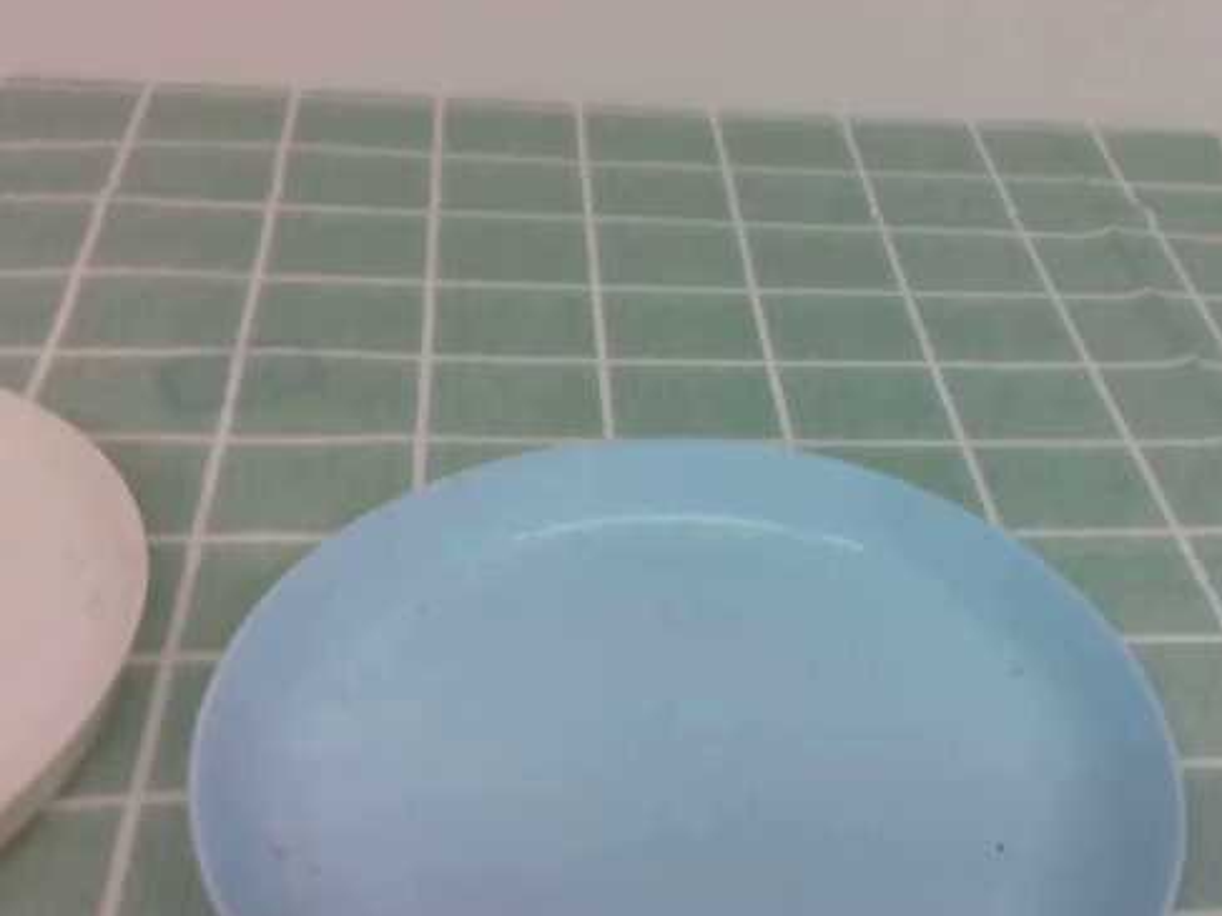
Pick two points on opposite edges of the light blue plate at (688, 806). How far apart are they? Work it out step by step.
Physical size ≈ 18.3 cm
Edges: (194, 806), (1180, 806)
Size in pixels = 1180 − 194 = 986 px
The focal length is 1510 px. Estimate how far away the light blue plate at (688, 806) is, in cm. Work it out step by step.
Distance = focal length × physical size / size in pixels = 1510 × 18.3 / 986 = 28.0 cm
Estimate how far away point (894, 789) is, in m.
0.31
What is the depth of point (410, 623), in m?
0.33
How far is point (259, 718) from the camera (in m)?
0.29
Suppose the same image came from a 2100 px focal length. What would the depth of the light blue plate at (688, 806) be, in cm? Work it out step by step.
Distance = focal length × physical size / size in pixels = 2100 × 18.3 / 986 = 39.0 cm
